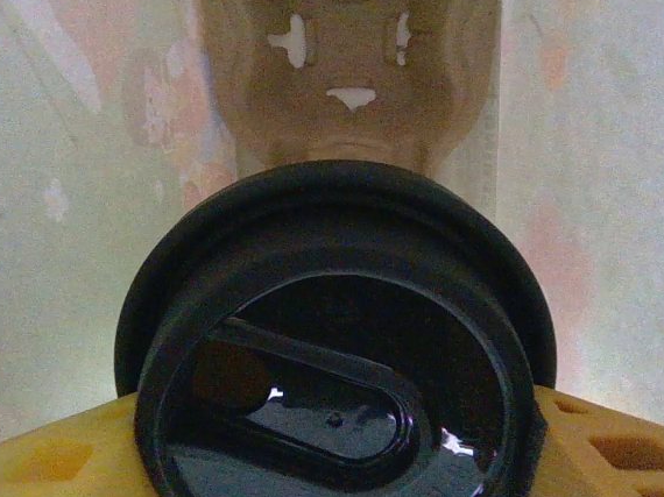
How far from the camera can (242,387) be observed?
0.266 ft

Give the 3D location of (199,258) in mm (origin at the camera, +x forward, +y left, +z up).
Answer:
(88, 25, -2)

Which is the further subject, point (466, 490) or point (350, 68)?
point (350, 68)

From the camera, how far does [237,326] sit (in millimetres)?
76

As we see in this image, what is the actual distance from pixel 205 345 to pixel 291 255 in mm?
22

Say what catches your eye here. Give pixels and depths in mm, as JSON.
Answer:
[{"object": "takeout coffee", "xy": [339, 360], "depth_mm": 78}]

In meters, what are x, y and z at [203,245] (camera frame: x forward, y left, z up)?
(0.090, 0.025, 0.001)

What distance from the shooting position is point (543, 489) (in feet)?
0.255

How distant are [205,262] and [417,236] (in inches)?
1.55

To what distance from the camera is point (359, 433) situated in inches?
3.29

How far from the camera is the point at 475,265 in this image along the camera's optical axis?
0.297 ft

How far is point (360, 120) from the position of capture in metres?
0.248

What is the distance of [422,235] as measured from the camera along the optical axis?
0.085 meters

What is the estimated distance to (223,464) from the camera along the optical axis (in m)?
0.081

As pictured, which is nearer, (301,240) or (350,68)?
(301,240)

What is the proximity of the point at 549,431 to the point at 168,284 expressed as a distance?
74 mm

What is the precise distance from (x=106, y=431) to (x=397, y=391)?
0.159 ft
